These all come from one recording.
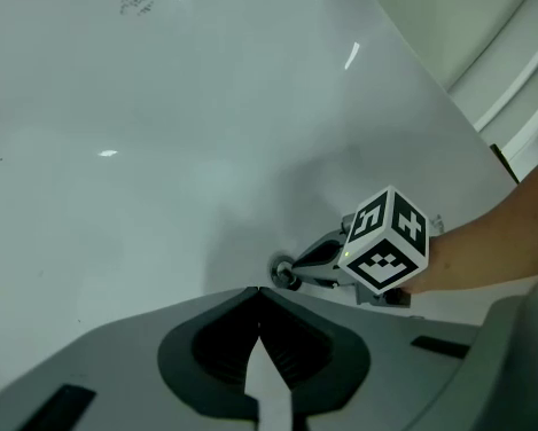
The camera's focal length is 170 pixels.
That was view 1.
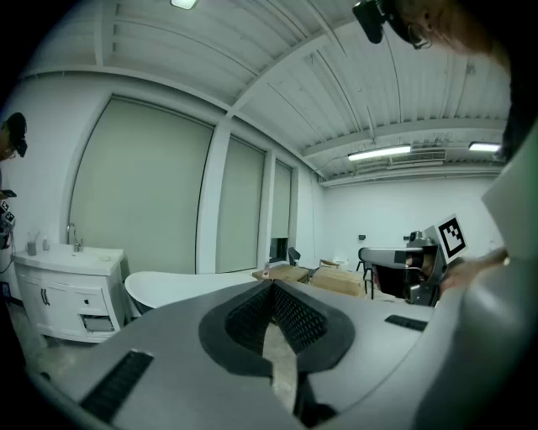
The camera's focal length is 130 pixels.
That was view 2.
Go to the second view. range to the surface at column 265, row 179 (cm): 231
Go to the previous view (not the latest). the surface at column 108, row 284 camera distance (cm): 21
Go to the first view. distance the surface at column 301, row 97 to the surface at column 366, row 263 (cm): 34
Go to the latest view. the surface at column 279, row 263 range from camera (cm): 256
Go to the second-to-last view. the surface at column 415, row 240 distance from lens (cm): 14
